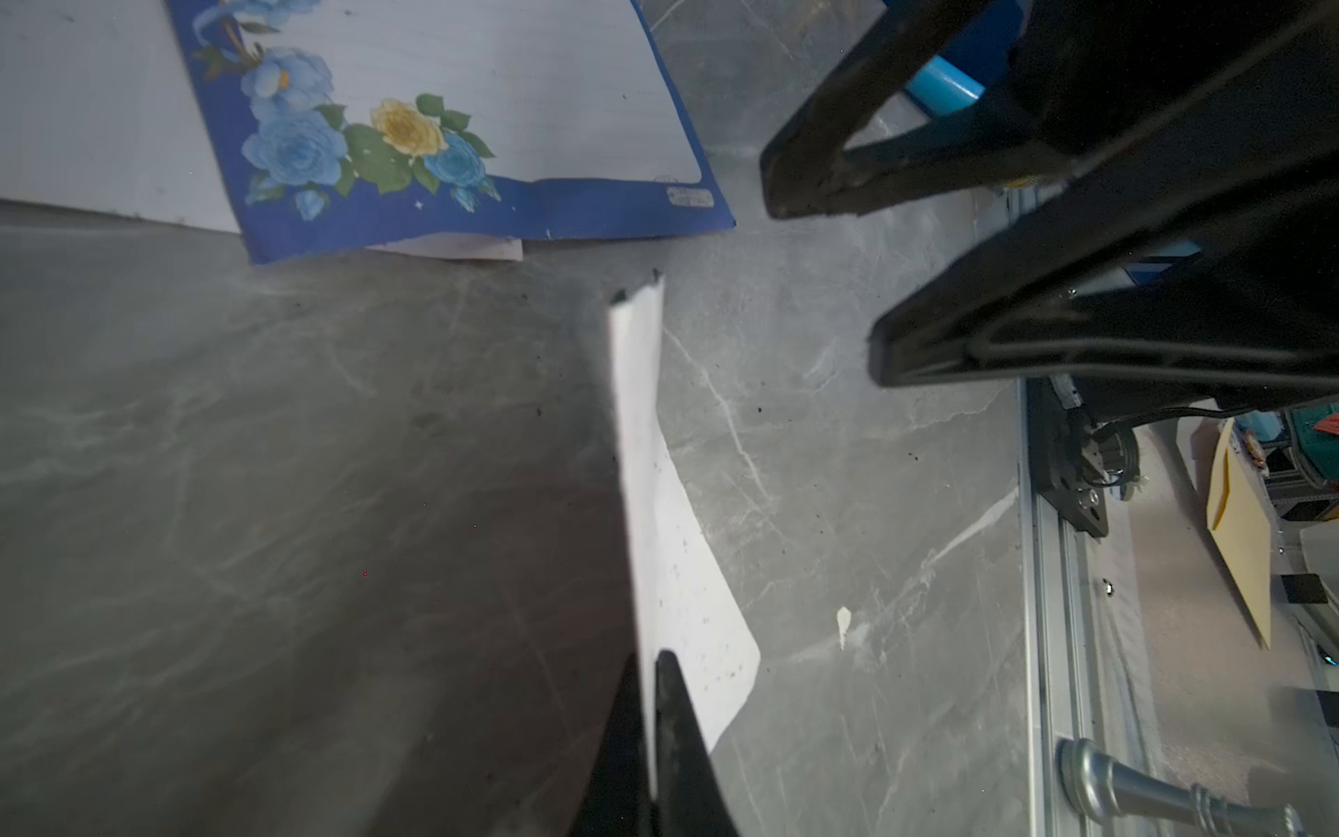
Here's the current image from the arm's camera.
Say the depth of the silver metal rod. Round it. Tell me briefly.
It's 0.21 meters away.
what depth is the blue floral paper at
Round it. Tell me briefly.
I'd estimate 0.12 meters.
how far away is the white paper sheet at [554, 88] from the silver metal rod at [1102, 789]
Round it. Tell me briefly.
Roughly 0.36 meters.
